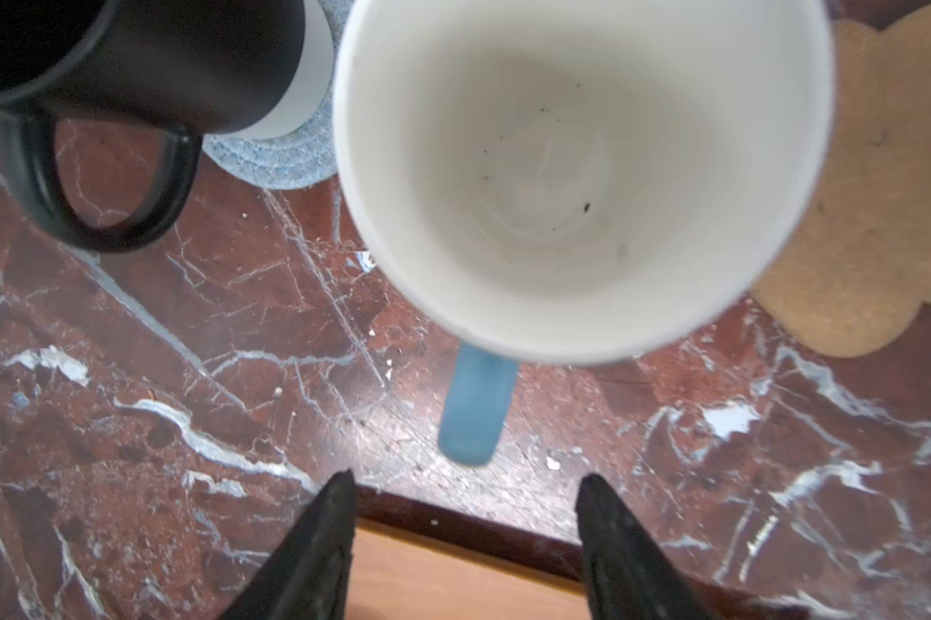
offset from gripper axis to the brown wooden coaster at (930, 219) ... 18.0 centimeters right, 2.9 centimeters up
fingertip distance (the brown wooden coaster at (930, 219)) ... 20.0 centimeters
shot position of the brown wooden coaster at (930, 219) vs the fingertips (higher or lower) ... higher
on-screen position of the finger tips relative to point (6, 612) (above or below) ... above
